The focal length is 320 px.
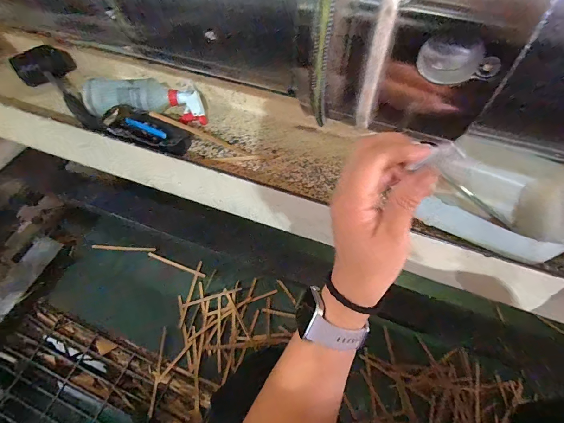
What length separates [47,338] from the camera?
2.613 feet

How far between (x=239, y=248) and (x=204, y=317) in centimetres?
20.1

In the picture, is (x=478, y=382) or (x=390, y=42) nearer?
(x=390, y=42)

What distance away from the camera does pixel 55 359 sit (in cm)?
76.3

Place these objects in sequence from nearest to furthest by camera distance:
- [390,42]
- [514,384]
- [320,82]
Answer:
1. [390,42]
2. [320,82]
3. [514,384]

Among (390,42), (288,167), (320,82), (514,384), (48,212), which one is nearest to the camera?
(390,42)

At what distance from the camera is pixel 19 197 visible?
85.3 centimetres

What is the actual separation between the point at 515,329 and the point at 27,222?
1273 mm

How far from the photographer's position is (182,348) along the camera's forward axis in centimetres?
77.0

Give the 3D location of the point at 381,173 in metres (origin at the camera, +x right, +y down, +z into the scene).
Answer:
(0.067, -0.026, 0.216)

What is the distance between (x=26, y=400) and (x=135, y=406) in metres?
0.26

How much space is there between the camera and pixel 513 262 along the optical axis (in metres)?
0.42

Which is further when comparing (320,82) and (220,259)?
(220,259)

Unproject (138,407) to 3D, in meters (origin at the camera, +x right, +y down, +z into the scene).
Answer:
(-0.322, 0.440, 0.713)

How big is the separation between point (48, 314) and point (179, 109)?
64.3cm

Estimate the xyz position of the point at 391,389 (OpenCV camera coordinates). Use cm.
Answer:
(24.8, 40.3, 72.0)

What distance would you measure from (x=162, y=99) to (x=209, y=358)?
0.59m

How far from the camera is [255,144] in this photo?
590 mm

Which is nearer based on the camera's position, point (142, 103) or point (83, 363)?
point (142, 103)

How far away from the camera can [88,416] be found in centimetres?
70.3

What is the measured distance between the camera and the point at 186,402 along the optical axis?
709mm

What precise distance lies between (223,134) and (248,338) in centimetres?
50.4

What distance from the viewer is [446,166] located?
540mm
